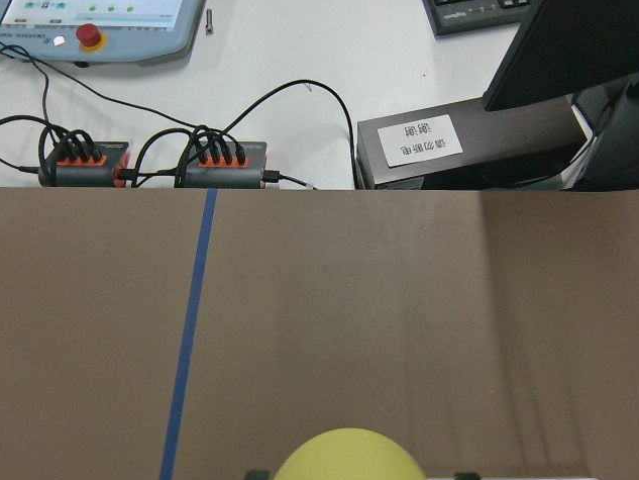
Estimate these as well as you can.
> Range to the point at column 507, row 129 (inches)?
19.4 in, roughly.
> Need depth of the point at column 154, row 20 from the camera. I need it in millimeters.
About 638 mm.
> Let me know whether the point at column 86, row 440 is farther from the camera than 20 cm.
yes
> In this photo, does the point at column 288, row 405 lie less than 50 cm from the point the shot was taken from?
yes
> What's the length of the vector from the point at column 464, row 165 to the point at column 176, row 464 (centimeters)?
Roughly 37.9 cm.
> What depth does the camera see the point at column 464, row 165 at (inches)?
It's roughly 18.9 in from the lens.
